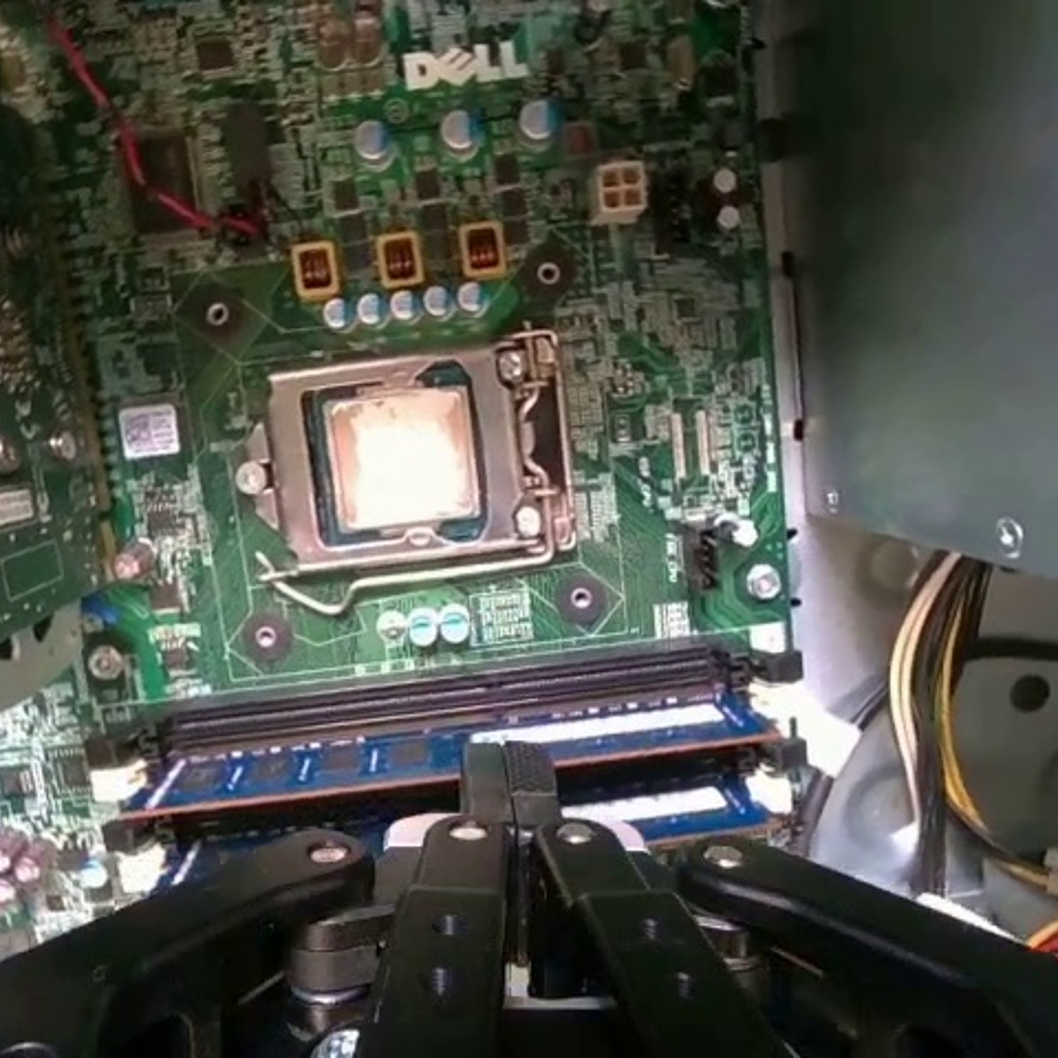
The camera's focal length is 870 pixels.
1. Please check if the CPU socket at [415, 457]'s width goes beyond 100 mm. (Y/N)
N
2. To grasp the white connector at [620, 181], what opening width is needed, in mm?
12
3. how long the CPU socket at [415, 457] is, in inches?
3
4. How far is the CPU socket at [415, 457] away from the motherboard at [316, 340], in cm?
3
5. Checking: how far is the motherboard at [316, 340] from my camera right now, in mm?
198
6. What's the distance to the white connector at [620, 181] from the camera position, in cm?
18
